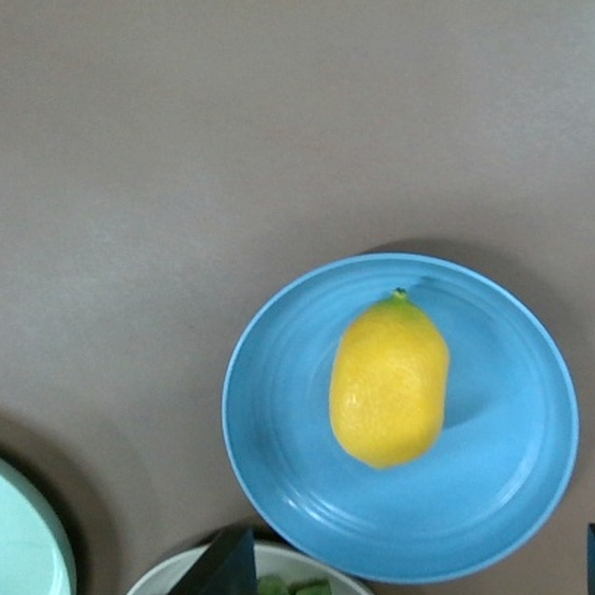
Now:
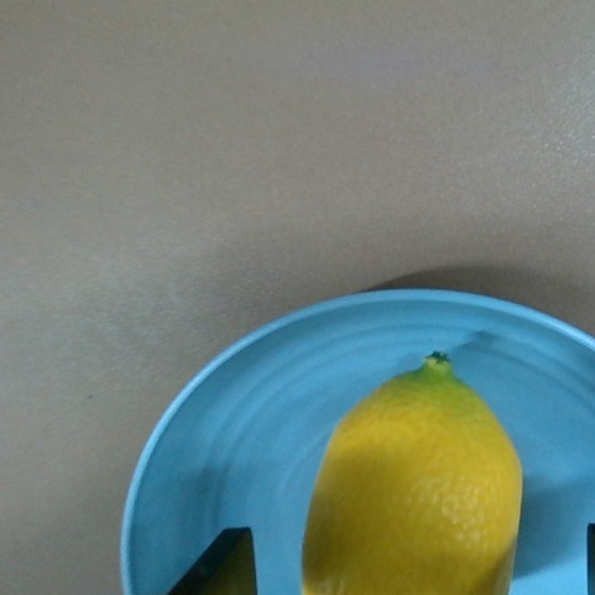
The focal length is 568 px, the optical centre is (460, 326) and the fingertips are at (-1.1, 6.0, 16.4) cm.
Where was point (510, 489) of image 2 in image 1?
[440, 357]
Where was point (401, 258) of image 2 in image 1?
[377, 234]
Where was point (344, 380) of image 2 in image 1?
[348, 308]
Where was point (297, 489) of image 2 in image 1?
[321, 376]
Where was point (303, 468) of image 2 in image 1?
[325, 361]
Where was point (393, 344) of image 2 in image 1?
[375, 285]
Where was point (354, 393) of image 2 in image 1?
[354, 315]
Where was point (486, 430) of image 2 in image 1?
[426, 328]
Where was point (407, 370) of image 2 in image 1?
[382, 299]
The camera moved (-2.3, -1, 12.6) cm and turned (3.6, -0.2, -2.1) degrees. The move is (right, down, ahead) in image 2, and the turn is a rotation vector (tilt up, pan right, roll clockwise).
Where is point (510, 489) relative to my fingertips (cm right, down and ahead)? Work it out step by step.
Match in image 1: (440, 357)
Lens distortion: small
Corrected for the turn = (440, 357) rotated by (-3.6, 0.2, 2.1) degrees = (440, 392)
Disparity in y = 392 - 489 = -97 px
Pixels from centre = 392 - 326 = 66 px
Depth = (focal length * move down - pixels from centre * move ahead) / disparity = (568 * (-1) - 66 * 12.6) / (-97) = (-568 - 831.6) / (-97) = -1399.6 / (-97) = 14.4 cm
Right of the camera = (x - centre x) * depth / focal length = (510 - 460) * 14.4 / 568 = 1.3 cm
Down from the camera = (y - centre y) * depth / focal length = (489 - 326) * 14.4 / 568 = 4.1 cm
From the fingertips = (right, down, depth) - fingertips = (1.3, 4.1, 14.4) - (-1.1, 6.0, 16.4) = (2.4, -1.9, -2.0) cm
If I closed now, would that point be between the fingertips? no
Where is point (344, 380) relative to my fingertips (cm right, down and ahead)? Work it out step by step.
Match in image 1: (348, 308)
Lens distortion: small
Corrected for the turn = (348, 308) rotated by (-3.6, 0.2, 2.1) degrees = (350, 340)
Disparity in y = 340 - 380 = -40 px
Pixels from centre = 340 - 326 = 14 px
Depth = (focal length * move down - pixels from centre * move ahead) / disparity = (568 * (-1) - 14 * 12.6) / (-40) = (-568 - 176.4) / (-40) = -744.4 / (-40) = 18.6 cm
Right of the camera = (x - centre x) * depth / focal length = (344 - 460) * 18.6 / 568 = -3.8 cm
Down from the camera = (y - centre y) * depth / focal length = (380 - 326) * 18.6 / 568 = 1.8 cm
From the fingertips = (right, down, depth) - fingertips = (-3.8, 1.8, 18.6) - (-1.1, 6.0, 16.4) = (-2.7, -4.2, 2.2) cm
If I closed now, would that point be between the fingertips? no
